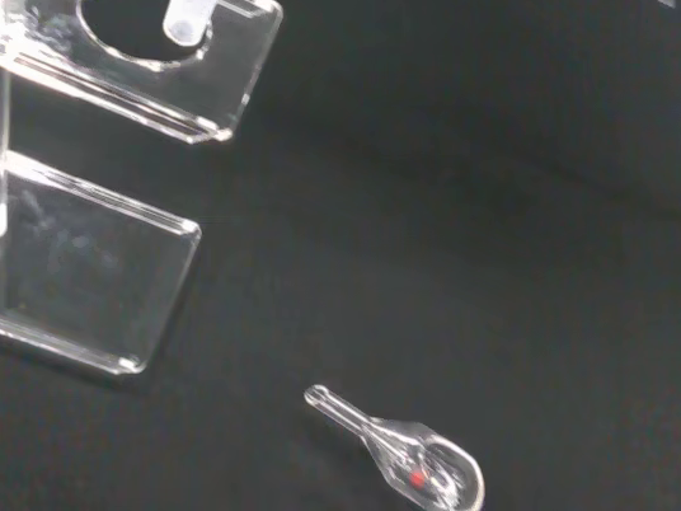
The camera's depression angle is 53 deg.
